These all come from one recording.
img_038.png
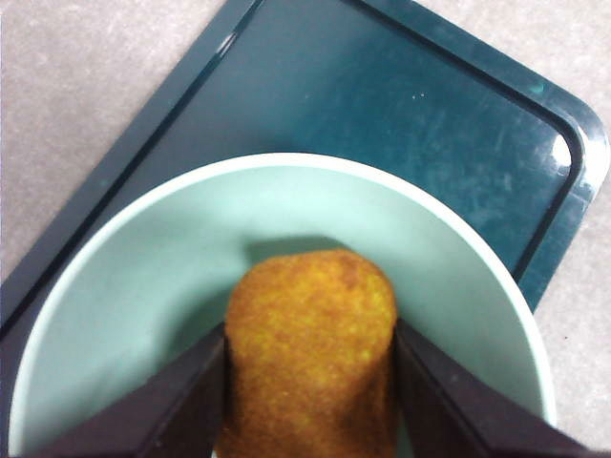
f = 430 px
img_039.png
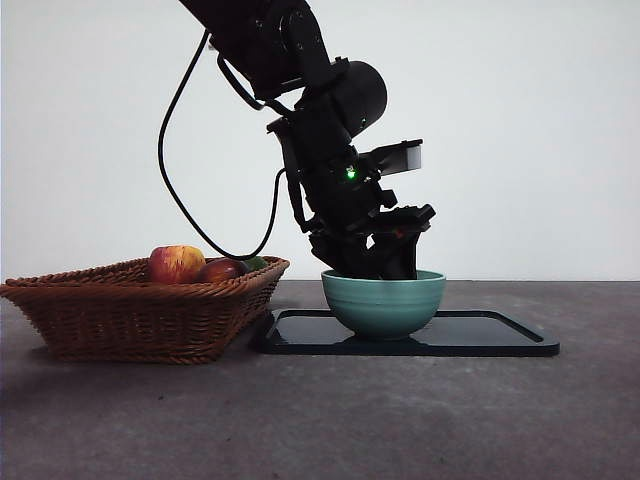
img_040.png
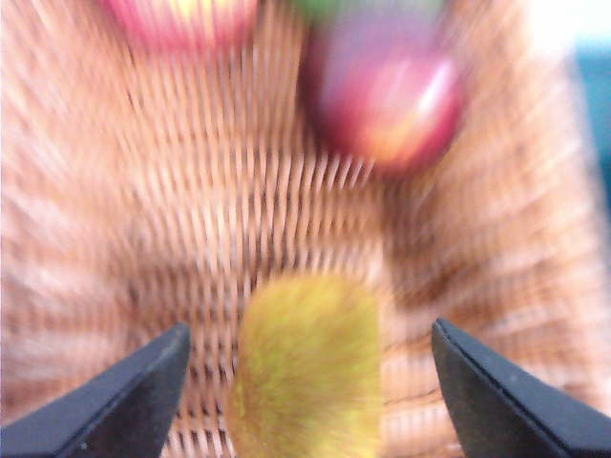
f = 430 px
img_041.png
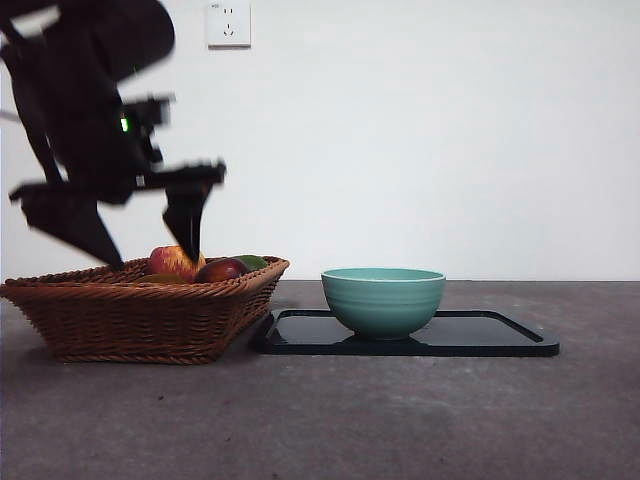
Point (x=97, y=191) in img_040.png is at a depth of 0.173 metres.
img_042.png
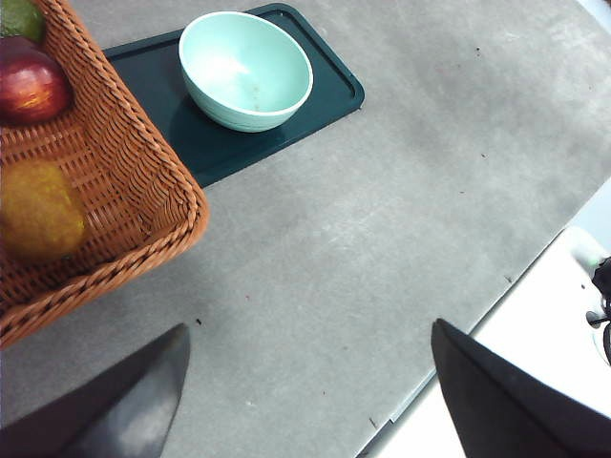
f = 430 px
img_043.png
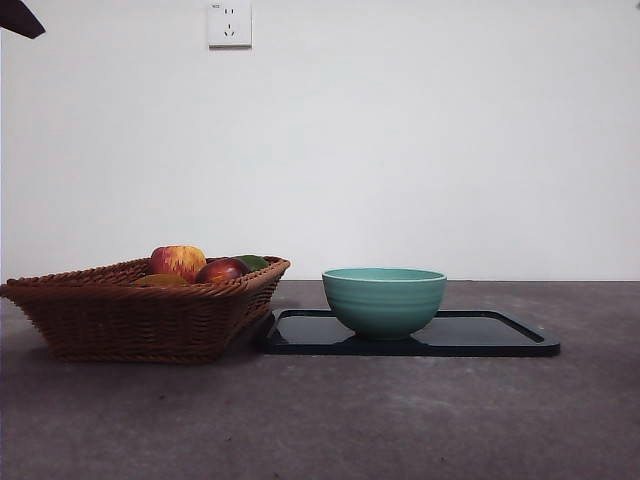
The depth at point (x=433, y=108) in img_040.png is 0.149 metres.
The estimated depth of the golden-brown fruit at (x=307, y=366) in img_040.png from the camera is 0.135 metres.
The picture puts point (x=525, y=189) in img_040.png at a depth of 0.154 metres.
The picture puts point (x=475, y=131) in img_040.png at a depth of 0.173 metres.
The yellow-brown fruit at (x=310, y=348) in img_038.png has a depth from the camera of 0.103 metres.
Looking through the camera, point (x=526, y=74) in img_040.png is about 0.155 metres away.
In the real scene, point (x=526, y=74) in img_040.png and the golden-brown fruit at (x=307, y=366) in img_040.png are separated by 0.126 metres, point to point.
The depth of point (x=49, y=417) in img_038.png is 0.101 metres.
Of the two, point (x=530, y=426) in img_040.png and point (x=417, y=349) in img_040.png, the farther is point (x=417, y=349) in img_040.png.
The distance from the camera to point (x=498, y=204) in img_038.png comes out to 0.168 metres.
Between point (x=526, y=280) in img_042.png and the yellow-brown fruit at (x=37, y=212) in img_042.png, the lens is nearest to the yellow-brown fruit at (x=37, y=212) in img_042.png.
